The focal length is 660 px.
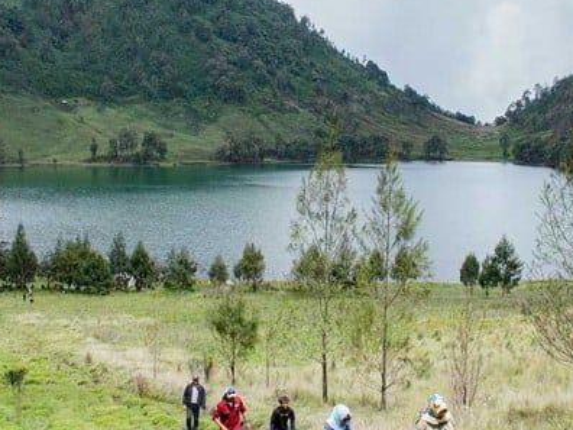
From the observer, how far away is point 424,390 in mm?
23037

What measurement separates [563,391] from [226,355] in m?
13.9

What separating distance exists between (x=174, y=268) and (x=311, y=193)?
5577cm

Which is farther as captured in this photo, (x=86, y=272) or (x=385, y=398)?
(x=86, y=272)

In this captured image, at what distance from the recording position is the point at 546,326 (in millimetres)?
16537

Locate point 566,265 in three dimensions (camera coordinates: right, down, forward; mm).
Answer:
(7167, 1300, 16351)

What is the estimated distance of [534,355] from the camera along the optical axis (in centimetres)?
2600

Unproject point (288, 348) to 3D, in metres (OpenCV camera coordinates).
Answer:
(0.18, 7.62, 38.07)

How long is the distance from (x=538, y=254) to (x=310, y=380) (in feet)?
42.2

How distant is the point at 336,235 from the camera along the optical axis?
75.4ft

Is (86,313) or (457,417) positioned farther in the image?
(86,313)

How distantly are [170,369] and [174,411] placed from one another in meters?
7.83

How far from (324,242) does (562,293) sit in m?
8.90

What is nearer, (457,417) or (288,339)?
(457,417)

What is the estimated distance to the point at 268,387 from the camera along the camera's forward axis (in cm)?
2535

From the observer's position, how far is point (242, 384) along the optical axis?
26.7 metres

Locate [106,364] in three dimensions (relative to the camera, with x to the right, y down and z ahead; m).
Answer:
(-8.20, 6.88, 31.54)

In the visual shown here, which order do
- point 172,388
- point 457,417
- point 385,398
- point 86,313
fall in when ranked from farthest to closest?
1. point 86,313
2. point 172,388
3. point 385,398
4. point 457,417

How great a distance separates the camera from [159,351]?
35938 mm

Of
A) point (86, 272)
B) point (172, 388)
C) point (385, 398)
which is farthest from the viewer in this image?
point (86, 272)

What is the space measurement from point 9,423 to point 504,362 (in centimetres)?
1747

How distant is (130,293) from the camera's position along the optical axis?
77098mm

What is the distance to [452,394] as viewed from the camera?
1956cm
